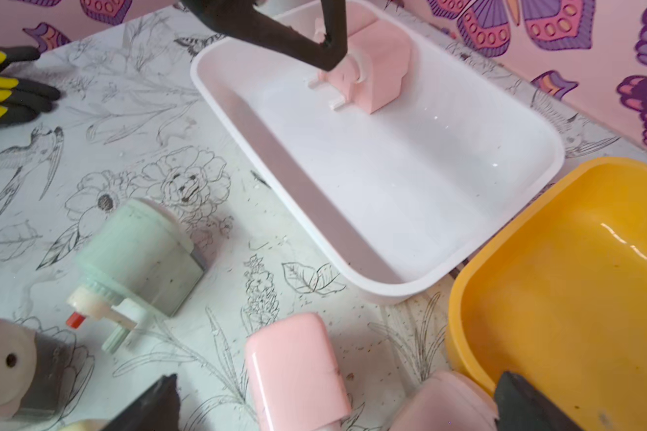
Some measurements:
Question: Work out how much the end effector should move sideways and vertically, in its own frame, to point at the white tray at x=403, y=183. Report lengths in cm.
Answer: 7.0 cm right; 5.4 cm down

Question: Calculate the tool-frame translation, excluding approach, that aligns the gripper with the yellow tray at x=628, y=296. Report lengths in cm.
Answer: 25.8 cm right; 11.0 cm down

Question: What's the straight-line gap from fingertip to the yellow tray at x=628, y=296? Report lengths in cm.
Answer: 32.8 cm

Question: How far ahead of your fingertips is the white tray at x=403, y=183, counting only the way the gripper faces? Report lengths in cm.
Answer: 28.0 cm

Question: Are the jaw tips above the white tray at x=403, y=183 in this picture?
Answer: no

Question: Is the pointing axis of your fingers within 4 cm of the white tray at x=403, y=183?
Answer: no

